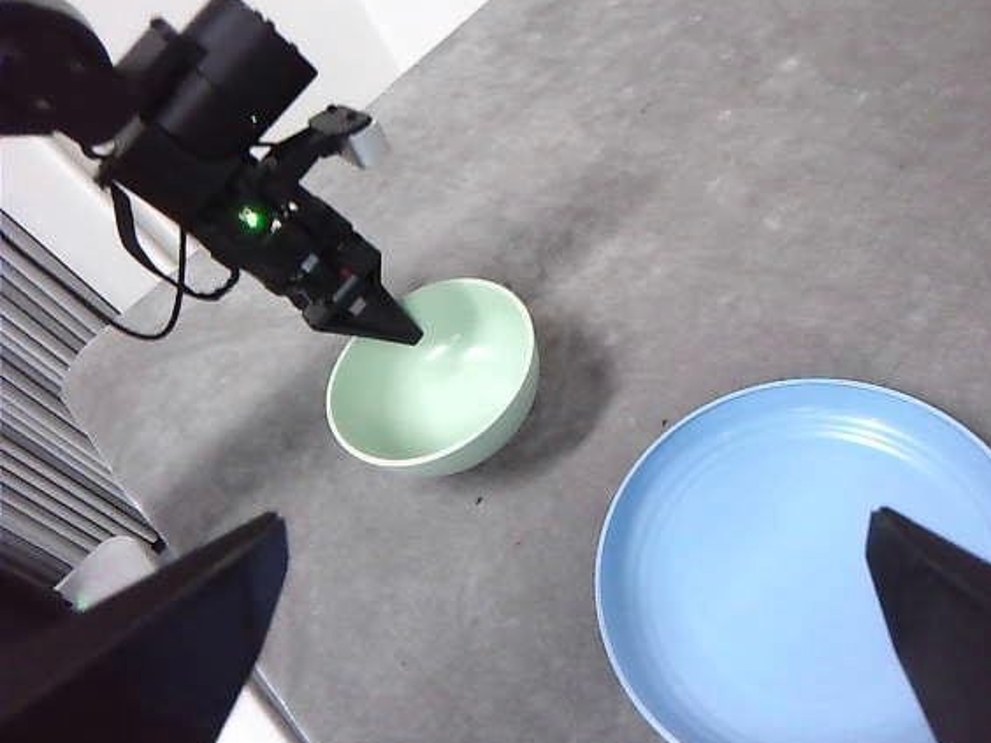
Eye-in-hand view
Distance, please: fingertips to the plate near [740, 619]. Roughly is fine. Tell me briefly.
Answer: I'd put it at 28 cm.
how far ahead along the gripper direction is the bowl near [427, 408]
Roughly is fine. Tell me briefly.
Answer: Approx. 38 cm.
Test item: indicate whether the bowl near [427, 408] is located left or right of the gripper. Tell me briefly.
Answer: My answer: left.
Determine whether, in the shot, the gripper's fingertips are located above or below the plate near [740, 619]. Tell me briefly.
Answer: In the shot, the gripper's fingertips are above the plate near [740, 619].
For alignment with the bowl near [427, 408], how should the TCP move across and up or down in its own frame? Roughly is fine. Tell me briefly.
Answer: It's 10 cm to the left and 16 cm down.
